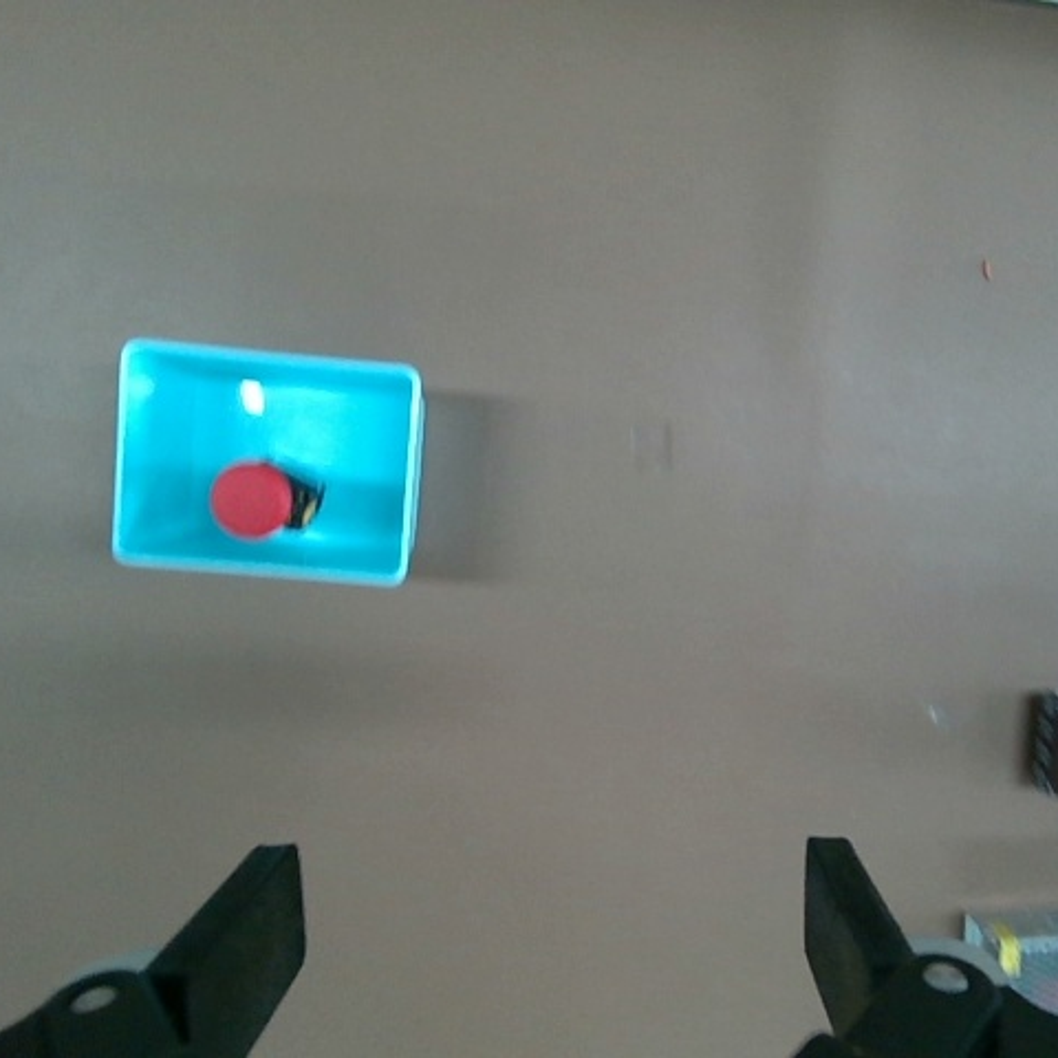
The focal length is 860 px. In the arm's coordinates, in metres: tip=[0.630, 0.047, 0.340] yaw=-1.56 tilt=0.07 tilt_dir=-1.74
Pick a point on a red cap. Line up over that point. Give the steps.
Red cap: pixel (250, 497)
Going straight down, the gripper lands at: (554, 584)
Offset right in the picture ≈ -0.146 m
Offset up in the picture ≈ 0.059 m
Picture right, in the arm's axes = (cos(yaw), sin(yaw)) = (cos(-1.56), sin(-1.56)) = (0.011, -1.000)
Picture up, in the arm's axes = (-sin(yaw), cos(yaw)) = (1.000, 0.011)
Move = offset right × picture right + offset up × picture up = -0.146 × (0.011, -1.000) + 0.059 × (1.000, 0.011) = (0.057, 0.147) m
Goal = tip + move = (0.630, 0.047) + (0.057, 0.147) = (0.687, 0.194) m
Distance to move = √(0.057² + 0.147²) = 0.158 m
Lined up before the move (within 0.02 m)? 0.158 ≥ 0.02, so no
